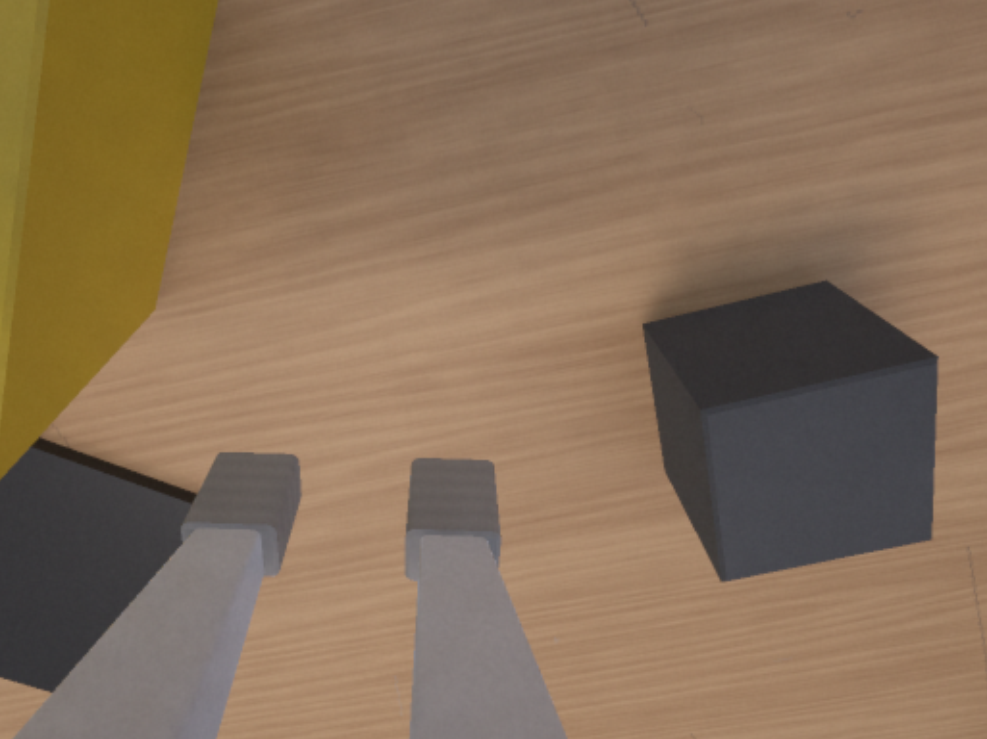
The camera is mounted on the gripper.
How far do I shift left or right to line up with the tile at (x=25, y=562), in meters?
0.08 meters left
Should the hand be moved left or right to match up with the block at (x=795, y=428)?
Right
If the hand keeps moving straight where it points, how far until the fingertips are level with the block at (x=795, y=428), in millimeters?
14 millimeters
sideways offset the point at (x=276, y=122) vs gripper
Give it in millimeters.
16 millimeters left
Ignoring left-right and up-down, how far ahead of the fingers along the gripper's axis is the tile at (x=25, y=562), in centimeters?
4 centimeters
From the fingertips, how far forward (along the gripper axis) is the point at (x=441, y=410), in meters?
0.05 meters
